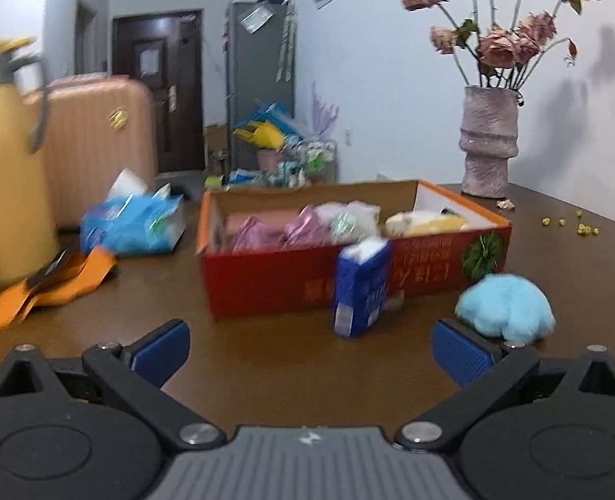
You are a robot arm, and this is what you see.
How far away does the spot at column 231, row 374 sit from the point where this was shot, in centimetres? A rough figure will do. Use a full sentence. The spot at column 231, row 374 is at a depth of 28 centimetres.
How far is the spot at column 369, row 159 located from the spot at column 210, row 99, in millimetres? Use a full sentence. The distance from the spot at column 369, row 159 to the spot at column 210, row 99 is 3300 millimetres.
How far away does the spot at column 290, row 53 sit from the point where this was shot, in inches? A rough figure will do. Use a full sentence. The distance between the lens and the spot at column 290, row 53 is 114 inches.
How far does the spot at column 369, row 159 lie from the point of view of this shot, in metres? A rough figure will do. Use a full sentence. The spot at column 369, row 159 is at a depth of 1.85 metres.
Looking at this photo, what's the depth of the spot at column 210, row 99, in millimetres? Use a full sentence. From the viewpoint of this photo, the spot at column 210, row 99 is 4403 millimetres away.
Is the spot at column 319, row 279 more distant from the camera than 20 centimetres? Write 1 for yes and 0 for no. 1
